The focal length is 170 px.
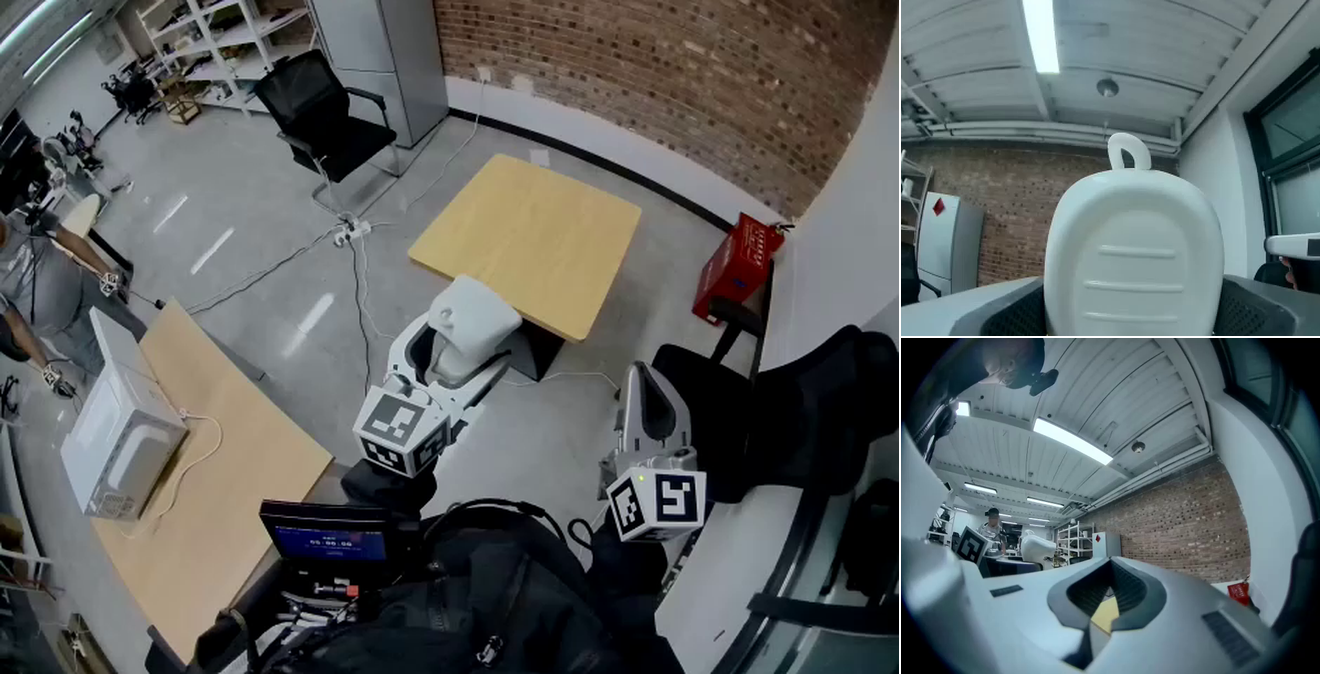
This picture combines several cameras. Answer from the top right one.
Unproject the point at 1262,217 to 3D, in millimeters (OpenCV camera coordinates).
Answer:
(1250, 366, 1013)

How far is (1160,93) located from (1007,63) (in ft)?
5.549

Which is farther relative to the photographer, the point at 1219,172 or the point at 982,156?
the point at 982,156

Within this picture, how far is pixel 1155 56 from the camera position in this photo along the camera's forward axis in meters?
1.442

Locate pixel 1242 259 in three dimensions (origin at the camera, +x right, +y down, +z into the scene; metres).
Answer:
(1.002, 0.671, 0.917)

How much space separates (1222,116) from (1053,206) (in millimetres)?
2170

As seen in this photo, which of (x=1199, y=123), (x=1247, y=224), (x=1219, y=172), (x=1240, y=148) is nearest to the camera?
(x=1247, y=224)

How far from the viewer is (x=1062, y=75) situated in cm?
174.0

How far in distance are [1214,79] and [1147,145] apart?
1082mm

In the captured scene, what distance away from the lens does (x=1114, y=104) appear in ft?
6.856

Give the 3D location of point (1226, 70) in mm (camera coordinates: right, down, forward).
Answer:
(1068, -992, 1305)

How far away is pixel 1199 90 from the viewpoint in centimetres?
167.2

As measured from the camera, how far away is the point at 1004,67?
1.603 metres

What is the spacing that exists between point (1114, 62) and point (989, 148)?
202.7cm

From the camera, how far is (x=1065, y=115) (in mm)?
2338

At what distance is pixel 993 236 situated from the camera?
176.0 cm

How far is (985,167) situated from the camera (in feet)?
6.912

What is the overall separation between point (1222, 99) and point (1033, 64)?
6.101 ft

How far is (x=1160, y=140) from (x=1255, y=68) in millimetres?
1258

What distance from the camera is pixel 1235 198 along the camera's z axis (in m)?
1.161

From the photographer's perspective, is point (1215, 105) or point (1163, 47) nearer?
point (1163, 47)

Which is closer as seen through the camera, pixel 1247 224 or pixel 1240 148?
pixel 1247 224

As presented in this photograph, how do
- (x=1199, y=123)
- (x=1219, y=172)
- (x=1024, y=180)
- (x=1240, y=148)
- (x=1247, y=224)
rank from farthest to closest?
(x=1024, y=180)
(x=1199, y=123)
(x=1219, y=172)
(x=1240, y=148)
(x=1247, y=224)
